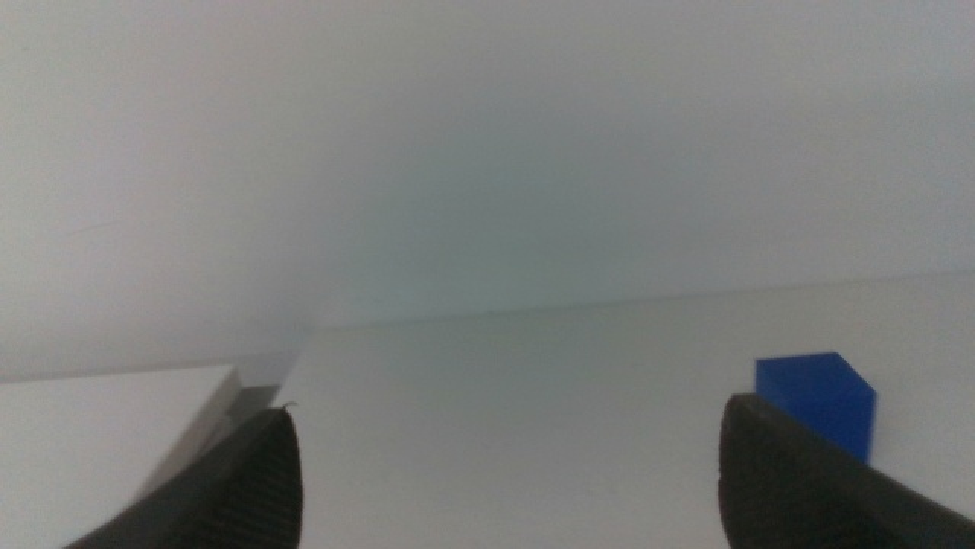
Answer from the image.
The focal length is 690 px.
Measure the gap from the fingertips to the blue cube @ (811, 383). (in cm) 33.1
